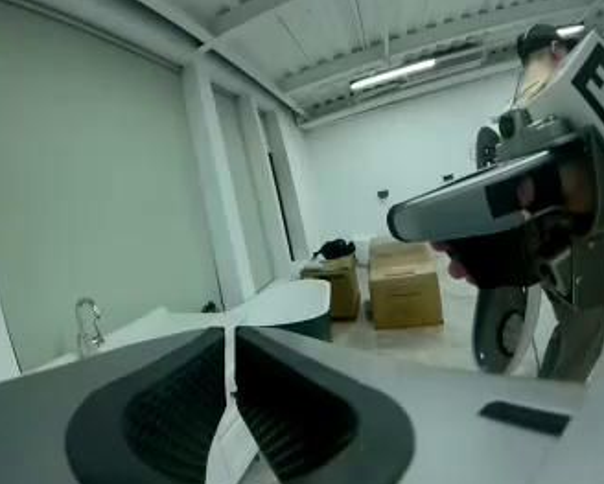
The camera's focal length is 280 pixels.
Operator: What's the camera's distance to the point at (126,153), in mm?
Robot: 1307mm
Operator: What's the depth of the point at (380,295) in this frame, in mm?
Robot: 2394mm
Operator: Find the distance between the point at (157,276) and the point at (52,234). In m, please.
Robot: 0.679m
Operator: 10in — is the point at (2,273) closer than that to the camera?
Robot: No
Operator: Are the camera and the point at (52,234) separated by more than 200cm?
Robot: No
